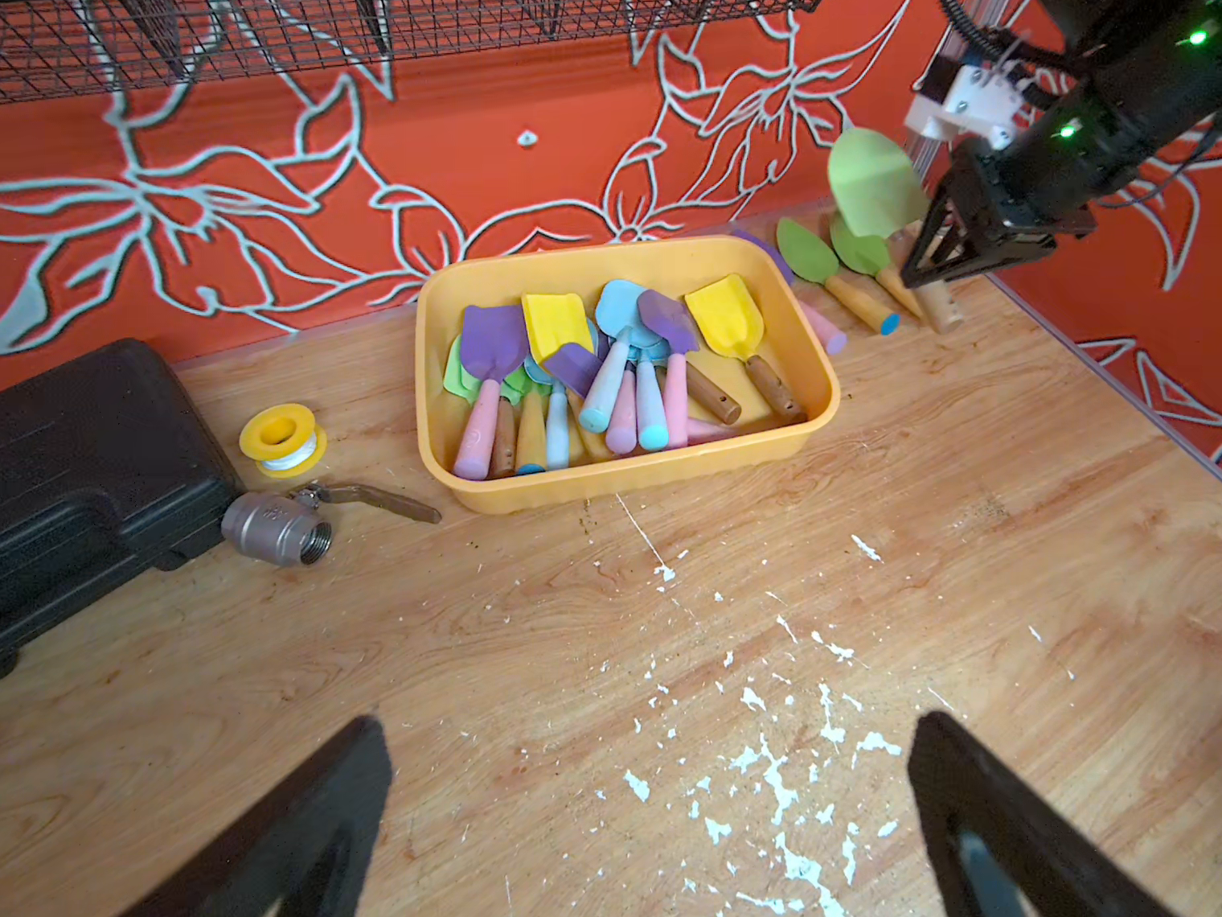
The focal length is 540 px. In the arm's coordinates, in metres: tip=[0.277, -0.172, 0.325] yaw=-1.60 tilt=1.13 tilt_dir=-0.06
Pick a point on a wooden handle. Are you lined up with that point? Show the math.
Wooden handle: pixel (709, 394)
Going straight down, the gripper lands at: (609, 843)
Offset right in the image: about 0.081 m
Offset up in the image: about 0.324 m
Image right, in the arm's axes = (cos(yaw), sin(yaw)) = (cos(-1.60), sin(-1.60)) = (-0.029, -1.000)
Image up, in the arm's axes = (-sin(yaw), cos(yaw)) = (1.000, -0.029)
Move = offset right * image right + offset up * image up = 0.081 * (-0.029, -1.000) + 0.324 * (1.000, -0.029) = (0.322, -0.090) m
New position = tip + move = (0.277, -0.172) + (0.322, -0.090) = (0.599, -0.262) m
Length of the move = sqrt(0.322^2 + (-0.090)^2) = 0.334 m
Lined up (within 0.02 m)? 0.334 >= 0.02, so no
